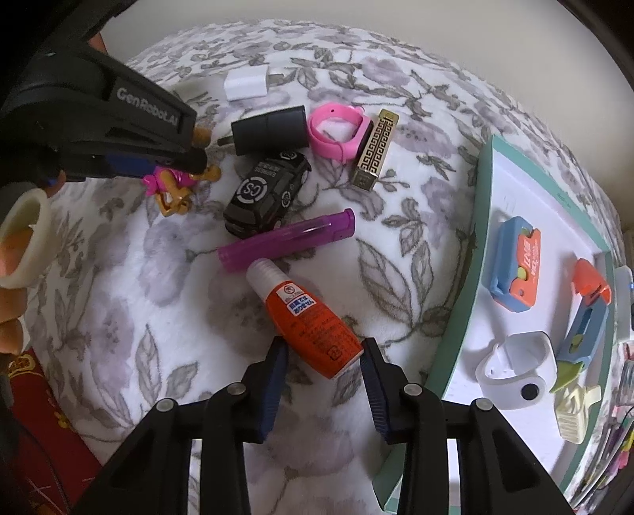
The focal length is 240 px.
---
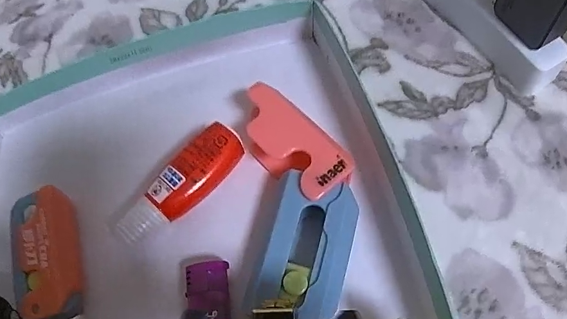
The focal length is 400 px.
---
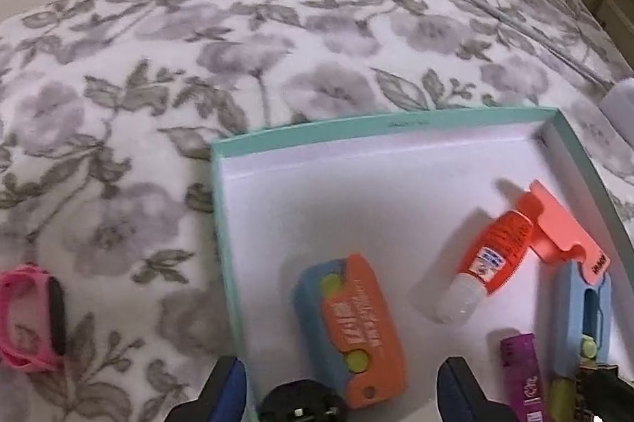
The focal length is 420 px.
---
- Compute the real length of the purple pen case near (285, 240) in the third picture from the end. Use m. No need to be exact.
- 0.08 m
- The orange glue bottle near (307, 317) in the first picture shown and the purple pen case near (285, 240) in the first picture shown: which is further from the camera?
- the purple pen case
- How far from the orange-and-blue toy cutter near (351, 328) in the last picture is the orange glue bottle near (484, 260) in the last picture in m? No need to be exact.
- 0.08 m
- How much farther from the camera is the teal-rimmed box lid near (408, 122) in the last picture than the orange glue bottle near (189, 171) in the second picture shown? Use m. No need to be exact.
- 0.05 m
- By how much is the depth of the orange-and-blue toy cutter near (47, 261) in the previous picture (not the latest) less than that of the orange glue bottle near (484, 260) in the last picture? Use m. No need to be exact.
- 0.04 m
